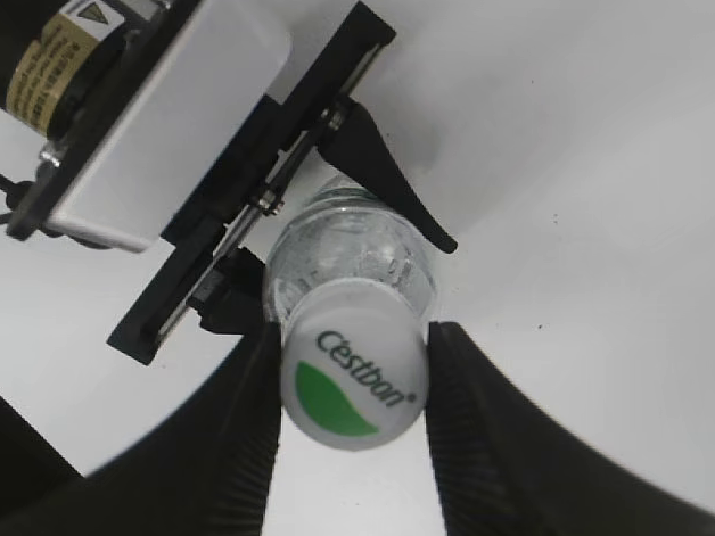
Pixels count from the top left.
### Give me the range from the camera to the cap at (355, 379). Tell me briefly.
Close to 11.5 cm.

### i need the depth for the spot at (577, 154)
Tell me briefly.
Close to 29.8 cm.

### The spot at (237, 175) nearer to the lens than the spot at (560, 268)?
yes

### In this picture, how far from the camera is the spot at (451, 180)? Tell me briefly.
30.0 cm, roughly.

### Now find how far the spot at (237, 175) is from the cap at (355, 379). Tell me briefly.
10.3 cm

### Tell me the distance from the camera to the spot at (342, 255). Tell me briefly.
Maybe 17.3 cm.

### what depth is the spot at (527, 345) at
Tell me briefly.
Somewhere near 31.5 cm.

